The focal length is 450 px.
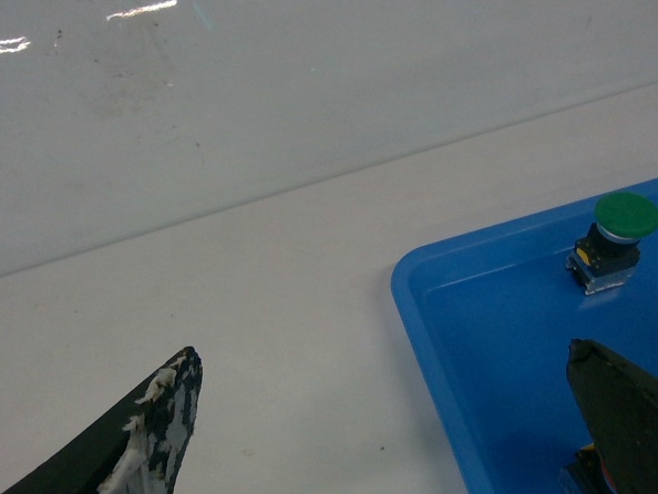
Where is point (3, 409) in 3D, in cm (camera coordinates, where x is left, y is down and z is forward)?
(25.6, 12.9, 36.3)

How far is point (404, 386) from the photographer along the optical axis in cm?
31.2

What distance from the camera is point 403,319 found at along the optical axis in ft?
1.013

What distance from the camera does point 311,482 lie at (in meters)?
0.285

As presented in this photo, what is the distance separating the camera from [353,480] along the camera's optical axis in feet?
0.920

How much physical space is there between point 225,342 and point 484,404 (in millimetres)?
202

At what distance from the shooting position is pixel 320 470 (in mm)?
288

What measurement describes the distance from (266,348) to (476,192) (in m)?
0.241

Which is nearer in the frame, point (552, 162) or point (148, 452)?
point (148, 452)

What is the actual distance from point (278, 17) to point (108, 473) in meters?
0.402

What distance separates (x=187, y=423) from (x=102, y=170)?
404 mm

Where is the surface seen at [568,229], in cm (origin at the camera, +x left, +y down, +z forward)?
(-18.9, -1.3, 34.5)

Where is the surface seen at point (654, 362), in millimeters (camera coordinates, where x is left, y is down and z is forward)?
(-218, 78, 288)

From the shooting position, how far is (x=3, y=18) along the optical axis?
14.31 inches

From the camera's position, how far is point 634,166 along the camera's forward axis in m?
0.411

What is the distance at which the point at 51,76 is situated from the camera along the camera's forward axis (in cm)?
38.9

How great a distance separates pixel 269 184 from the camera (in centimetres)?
47.4

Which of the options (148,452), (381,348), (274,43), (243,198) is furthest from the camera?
(243,198)

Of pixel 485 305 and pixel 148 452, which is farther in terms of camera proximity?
pixel 485 305

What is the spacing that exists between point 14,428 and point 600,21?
64.7 centimetres

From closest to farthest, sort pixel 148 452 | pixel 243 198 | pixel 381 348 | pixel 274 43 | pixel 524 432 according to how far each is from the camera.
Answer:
1. pixel 148 452
2. pixel 524 432
3. pixel 381 348
4. pixel 274 43
5. pixel 243 198

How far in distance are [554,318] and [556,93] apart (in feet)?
0.947

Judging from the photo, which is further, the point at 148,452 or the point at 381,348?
the point at 381,348
